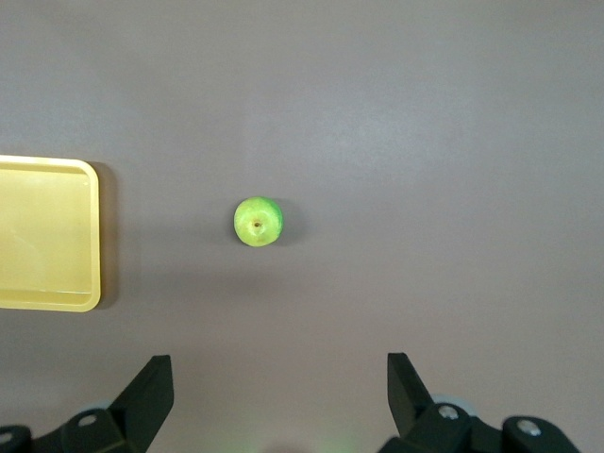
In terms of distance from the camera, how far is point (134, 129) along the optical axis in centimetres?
61.8

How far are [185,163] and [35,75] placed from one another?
28.7 centimetres

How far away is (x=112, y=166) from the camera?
62.7 cm

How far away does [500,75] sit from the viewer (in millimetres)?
603

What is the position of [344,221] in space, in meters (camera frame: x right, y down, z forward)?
(0.071, -0.012, 0.638)

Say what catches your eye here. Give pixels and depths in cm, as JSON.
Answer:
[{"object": "apple", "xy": [258, 222], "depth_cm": 57.4}, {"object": "tray", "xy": [47, 237], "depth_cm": 64.2}]

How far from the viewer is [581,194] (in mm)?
630

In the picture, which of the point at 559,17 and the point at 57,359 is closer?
the point at 559,17

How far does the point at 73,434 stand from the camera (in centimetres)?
9.8

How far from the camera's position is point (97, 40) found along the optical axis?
59.8 cm

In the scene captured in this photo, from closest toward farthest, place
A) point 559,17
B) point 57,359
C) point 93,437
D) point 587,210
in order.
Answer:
point 93,437, point 559,17, point 587,210, point 57,359

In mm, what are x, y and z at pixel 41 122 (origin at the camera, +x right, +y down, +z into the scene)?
(-447, -180, 617)

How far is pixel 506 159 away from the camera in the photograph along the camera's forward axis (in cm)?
62.2

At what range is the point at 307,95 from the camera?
610 millimetres

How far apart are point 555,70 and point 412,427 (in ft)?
2.311

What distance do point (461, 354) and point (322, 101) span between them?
521mm

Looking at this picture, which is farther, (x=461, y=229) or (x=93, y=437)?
(x=461, y=229)

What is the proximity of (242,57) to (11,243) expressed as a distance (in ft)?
1.709
